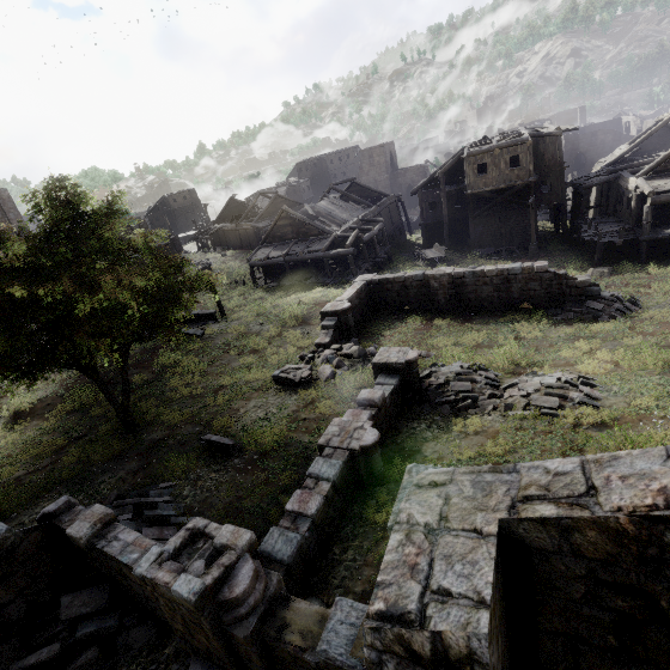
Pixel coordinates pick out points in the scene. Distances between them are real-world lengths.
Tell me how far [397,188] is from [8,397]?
58924 millimetres

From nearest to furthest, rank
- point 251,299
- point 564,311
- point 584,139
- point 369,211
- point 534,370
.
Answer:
point 534,370 → point 564,311 → point 251,299 → point 369,211 → point 584,139

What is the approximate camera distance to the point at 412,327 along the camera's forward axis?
2188cm

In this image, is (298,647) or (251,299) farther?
(251,299)

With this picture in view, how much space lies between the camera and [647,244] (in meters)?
25.0

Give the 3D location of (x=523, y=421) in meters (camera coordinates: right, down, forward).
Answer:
(5.86, 2.70, 12.20)

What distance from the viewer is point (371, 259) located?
115 ft

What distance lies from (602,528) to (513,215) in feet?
119

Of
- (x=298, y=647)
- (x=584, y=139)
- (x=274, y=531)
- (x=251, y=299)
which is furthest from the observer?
(x=584, y=139)

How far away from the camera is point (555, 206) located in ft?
120

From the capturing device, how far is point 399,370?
14.3 meters

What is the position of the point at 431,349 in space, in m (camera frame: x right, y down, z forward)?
(4.64, 0.72, 18.73)

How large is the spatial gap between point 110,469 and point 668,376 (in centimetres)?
1890

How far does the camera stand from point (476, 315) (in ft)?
72.3

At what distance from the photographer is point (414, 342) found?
1987 centimetres

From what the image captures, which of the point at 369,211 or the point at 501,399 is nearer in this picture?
the point at 501,399

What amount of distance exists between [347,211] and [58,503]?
34.8 metres

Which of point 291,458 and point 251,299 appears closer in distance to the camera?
point 291,458

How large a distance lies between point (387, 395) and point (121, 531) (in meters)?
8.42

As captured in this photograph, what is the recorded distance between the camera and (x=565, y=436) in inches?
432

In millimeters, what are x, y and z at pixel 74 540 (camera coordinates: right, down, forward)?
(-5461, 4297, 7877)

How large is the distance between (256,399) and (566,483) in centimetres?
1476

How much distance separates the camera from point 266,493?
37.3ft
